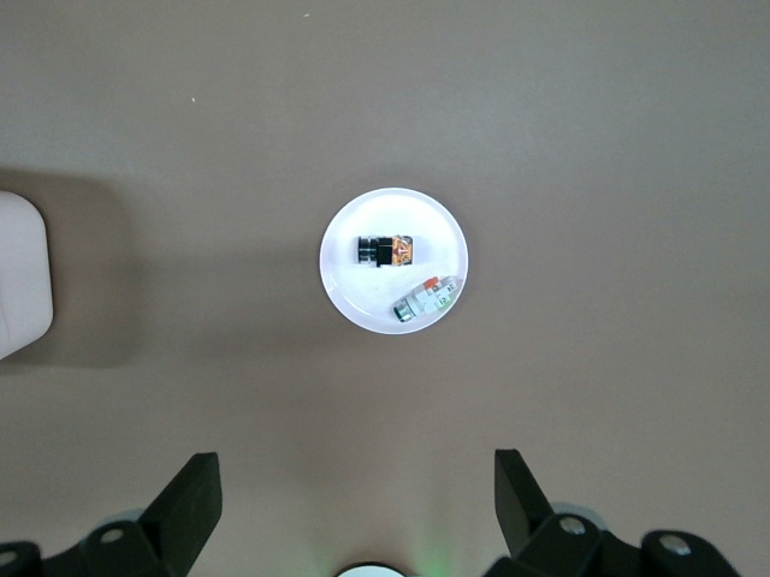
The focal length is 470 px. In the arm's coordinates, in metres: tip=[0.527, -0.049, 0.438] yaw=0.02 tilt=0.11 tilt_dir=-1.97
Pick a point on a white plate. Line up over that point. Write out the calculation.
White plate: at (362, 299)
Going straight down, the gripper lands at: (391, 264)
Error right in the picture ≈ -0.037 m
Error up in the picture ≈ -0.047 m
Picture right, in the arm's axes = (cos(yaw), sin(yaw)) = (cos(0.02), sin(0.02)) = (1.000, 0.020)
Picture up, in the arm's axes = (-sin(yaw), cos(yaw)) = (-0.020, 1.000)
Move = error right × picture right + error up × picture up = -0.037 × (1.000, 0.020) + (-0.047) × (-0.020, 1.000) = (-0.036, -0.048) m
New position = tip + move = (0.527, -0.049) + (-0.036, -0.048) = (0.491, -0.097) m
Length of the move = √((-0.036)² + (-0.048)²) = 0.060 m
Already lined up (within 0.02 m)? 0.060 ≥ 0.02, so no
